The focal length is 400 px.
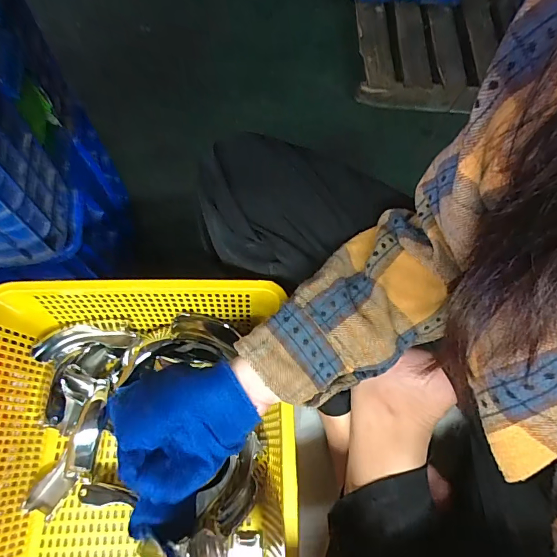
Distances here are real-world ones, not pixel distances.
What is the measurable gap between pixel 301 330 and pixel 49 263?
1.895 ft

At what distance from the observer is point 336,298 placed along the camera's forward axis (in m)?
0.357

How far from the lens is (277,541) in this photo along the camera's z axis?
0.412 metres

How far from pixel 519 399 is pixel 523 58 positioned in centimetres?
20.5

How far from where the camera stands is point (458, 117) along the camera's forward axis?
137.2 cm

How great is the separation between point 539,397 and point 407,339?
0.152 metres

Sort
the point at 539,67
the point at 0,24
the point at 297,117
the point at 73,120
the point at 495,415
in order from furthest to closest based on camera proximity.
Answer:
1. the point at 297,117
2. the point at 73,120
3. the point at 0,24
4. the point at 495,415
5. the point at 539,67

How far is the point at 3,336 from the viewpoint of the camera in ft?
1.358

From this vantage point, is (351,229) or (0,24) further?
(0,24)

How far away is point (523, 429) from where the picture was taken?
260 mm

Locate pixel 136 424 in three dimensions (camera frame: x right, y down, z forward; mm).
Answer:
(-122, 125, 344)

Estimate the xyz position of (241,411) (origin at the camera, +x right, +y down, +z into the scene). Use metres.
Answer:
(-0.032, 0.114, 0.345)

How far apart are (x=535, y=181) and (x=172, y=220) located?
1305 mm

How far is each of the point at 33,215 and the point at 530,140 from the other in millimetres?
653

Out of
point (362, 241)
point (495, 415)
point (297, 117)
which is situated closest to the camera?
point (495, 415)

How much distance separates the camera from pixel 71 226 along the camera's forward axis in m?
0.737

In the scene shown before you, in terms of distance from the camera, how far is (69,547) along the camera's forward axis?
17.00 inches

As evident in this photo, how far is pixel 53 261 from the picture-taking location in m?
0.712

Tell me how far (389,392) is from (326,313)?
122 millimetres

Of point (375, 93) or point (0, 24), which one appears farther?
point (375, 93)

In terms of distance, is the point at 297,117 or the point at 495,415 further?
the point at 297,117

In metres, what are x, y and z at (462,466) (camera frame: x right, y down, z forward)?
(0.236, 0.241, 0.517)

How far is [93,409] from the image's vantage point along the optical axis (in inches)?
18.62
